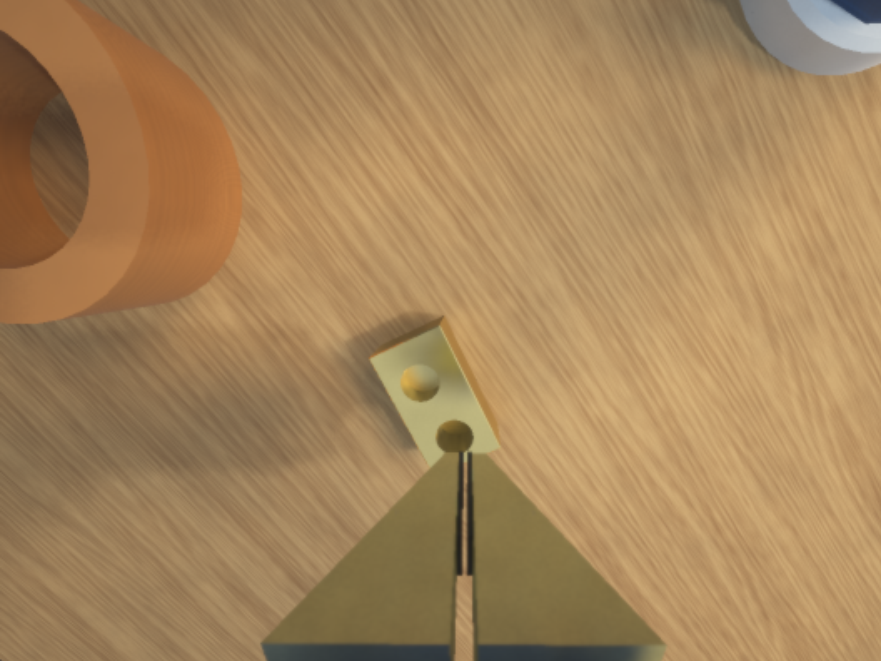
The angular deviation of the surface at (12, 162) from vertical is 0°.
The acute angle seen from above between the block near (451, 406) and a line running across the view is 64°.
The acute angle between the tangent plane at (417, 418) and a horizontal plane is 0°.
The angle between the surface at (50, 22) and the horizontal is 0°.
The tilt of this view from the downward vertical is 13°.
